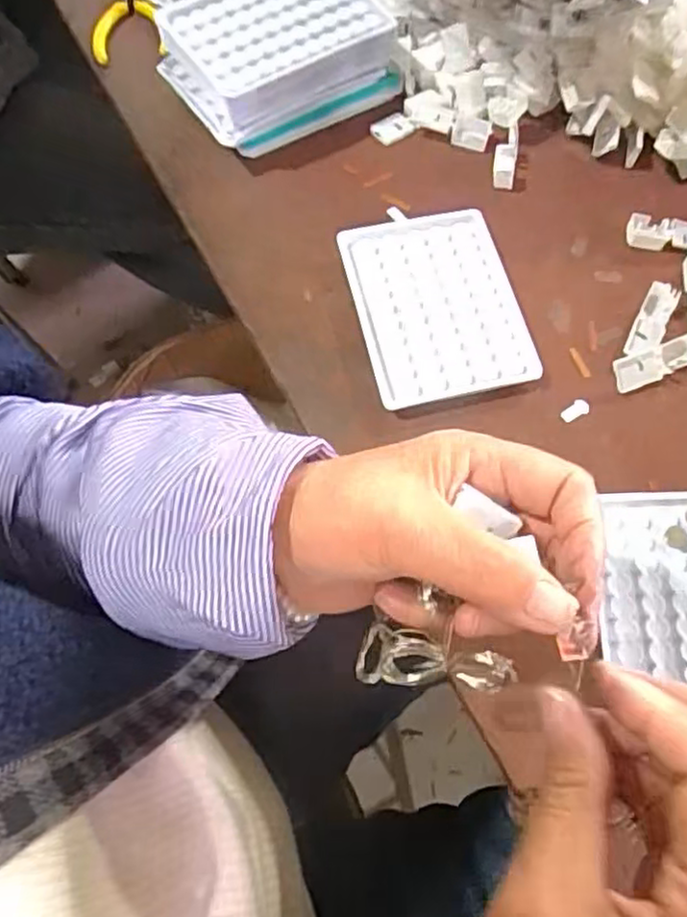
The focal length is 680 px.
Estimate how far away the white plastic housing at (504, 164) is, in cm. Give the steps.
Endpoints: (506, 143), (502, 190)
Actual size ≈ 3.1 cm
Size in pixels = √((506 − 502)² + (190 − 143)²) = 47 px
Distance = focal length × actual size ÷ size in pixels = 680 × 3.1 ÷ 47 = 44.9 cm
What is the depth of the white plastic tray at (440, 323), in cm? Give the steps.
Endpoints: (418, 216), (467, 396)
Actual size ≈ 11.4 cm
Size in pixels = √((467 − 418)² + (396 − 216)²) = 187 px
Distance = focal length × actual size ÷ size in pixels = 680 × 11.4 ÷ 187 = 41.5 cm
